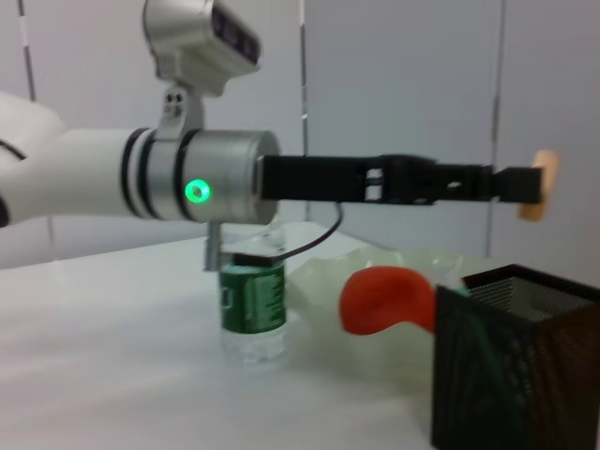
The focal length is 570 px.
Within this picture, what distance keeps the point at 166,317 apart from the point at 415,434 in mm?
309

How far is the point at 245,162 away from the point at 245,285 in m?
0.151

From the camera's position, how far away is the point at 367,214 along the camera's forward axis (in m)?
0.841

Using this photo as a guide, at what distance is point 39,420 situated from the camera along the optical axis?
0.419 m

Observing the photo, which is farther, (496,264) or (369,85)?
(369,85)

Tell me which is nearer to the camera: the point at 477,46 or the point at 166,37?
the point at 166,37

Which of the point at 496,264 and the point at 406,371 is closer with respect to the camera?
the point at 406,371

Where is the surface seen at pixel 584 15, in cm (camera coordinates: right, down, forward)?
(24.6, -18.6, 50.6)

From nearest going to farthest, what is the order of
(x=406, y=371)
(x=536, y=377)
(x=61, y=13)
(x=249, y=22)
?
(x=536, y=377) < (x=406, y=371) < (x=61, y=13) < (x=249, y=22)

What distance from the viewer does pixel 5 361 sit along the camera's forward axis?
512mm

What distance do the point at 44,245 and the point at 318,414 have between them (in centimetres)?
57.4

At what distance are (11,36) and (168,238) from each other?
0.351 metres

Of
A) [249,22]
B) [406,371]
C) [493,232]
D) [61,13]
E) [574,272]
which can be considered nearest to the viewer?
[406,371]

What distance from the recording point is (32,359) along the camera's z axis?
0.515 meters

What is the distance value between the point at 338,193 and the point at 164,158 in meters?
0.112

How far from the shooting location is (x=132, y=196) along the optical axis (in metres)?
0.368

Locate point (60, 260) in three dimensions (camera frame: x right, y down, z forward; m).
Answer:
(-0.361, 0.050, 0.842)

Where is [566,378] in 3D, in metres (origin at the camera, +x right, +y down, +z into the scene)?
(0.143, 0.084, 0.315)

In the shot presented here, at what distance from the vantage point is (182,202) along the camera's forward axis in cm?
36.2

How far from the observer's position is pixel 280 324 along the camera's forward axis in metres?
0.493

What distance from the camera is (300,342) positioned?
53.2cm

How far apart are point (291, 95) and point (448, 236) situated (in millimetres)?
384

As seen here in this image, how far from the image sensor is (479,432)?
1.096 feet
